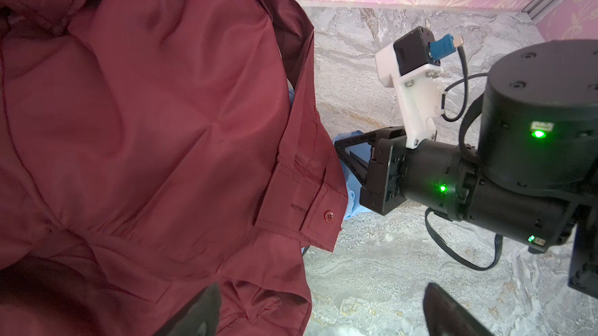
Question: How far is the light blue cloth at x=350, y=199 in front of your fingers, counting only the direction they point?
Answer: It's 16.6 centimeters.

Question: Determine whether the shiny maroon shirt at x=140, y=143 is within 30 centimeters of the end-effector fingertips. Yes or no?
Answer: Yes.

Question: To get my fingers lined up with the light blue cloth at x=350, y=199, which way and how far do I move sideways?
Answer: Approximately 3.7 centimeters right.

